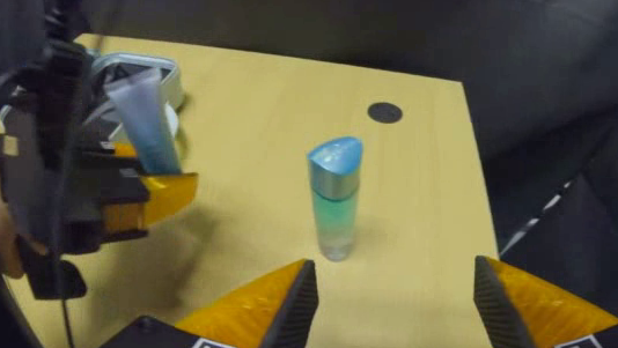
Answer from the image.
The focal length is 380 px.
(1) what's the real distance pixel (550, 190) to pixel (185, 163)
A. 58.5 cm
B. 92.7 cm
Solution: B
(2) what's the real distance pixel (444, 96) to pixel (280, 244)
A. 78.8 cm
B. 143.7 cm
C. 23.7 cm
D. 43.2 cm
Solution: D
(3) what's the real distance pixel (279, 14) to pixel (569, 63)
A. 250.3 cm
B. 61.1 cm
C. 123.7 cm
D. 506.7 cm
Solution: B
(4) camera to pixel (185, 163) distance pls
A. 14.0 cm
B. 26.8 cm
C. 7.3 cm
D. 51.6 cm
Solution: D
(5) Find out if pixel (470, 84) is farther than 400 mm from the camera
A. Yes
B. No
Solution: A
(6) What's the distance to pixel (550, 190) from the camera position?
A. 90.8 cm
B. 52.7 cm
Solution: A
